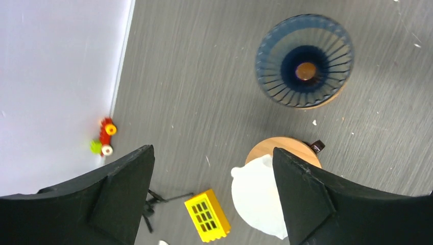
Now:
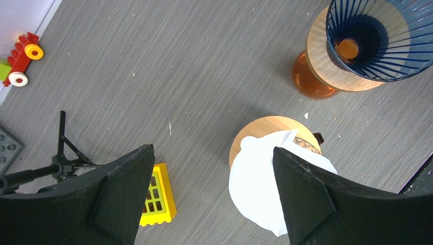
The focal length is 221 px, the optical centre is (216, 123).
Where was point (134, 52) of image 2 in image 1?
[168, 110]
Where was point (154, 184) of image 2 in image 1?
[205, 207]
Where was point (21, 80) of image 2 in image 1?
[108, 150]
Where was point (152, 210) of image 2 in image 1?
[209, 228]
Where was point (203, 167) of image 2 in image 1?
hidden
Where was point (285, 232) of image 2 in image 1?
[286, 234]
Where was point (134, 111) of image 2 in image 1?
[179, 153]
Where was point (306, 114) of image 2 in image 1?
[314, 121]
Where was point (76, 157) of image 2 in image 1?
[152, 197]
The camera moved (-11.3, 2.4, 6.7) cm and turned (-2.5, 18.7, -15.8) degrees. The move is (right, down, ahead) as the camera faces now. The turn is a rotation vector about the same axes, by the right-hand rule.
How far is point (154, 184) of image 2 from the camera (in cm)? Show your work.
Match in image 1: (205, 207)
Lens distortion: small
Without the rotation = (205, 207) rotated by (2.5, -18.7, 15.8) degrees = (107, 186)
Disparity in x = 107 − 154 = -47 px
Pixels from centre = 107 − 216 = -109 px
Depth = (focal length × move right − pixels from centre × move ahead) / disparity = (221 × (-11.3) − (-109) × 6.7) / (-47) = (-2497.3 − (-730.3)) / (-47) = -1767 / (-47) = 37.6 cm
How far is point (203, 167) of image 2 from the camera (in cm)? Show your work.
Match in image 1: hidden, so can't triangulate
Depth by eye ≈ 40.1 cm
